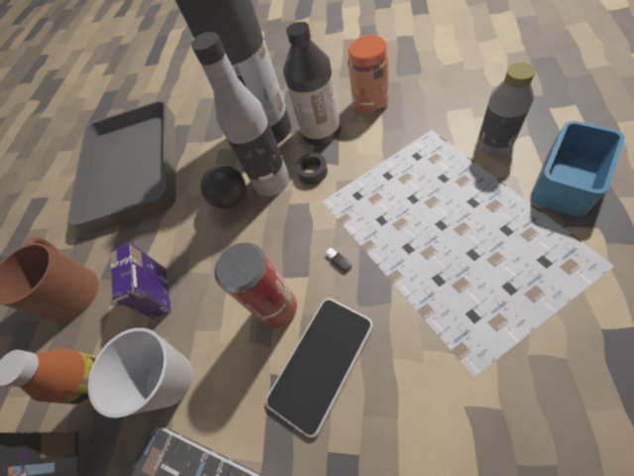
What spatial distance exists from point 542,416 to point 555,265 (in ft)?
0.556

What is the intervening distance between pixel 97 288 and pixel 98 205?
0.163 meters

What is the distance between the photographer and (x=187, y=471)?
0.351 metres

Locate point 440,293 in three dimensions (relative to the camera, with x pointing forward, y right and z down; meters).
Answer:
(0.412, 0.149, 0.066)

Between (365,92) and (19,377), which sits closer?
(19,377)

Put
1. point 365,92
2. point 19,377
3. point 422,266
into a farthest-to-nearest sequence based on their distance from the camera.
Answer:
1. point 365,92
2. point 422,266
3. point 19,377

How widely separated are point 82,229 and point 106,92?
391mm

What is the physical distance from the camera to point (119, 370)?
38.9cm

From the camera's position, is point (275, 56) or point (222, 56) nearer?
point (222, 56)

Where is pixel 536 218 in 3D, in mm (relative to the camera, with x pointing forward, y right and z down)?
(435, 280, -25)

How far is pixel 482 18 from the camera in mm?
649

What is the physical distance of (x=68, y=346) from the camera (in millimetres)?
471

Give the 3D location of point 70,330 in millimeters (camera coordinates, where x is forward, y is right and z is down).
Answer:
(483, -349, 131)

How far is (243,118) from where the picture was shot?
40.9cm

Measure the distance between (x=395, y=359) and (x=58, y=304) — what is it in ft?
1.460

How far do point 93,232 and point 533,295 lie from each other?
0.646 meters

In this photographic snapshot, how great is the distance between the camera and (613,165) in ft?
1.304

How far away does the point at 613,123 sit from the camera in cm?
48.2

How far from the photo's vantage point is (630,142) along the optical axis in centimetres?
46.3

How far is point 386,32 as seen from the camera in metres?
0.683

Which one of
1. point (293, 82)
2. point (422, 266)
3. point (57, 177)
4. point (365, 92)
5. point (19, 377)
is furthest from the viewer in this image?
point (57, 177)

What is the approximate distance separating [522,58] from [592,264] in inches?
15.09

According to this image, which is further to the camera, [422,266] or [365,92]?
[365,92]
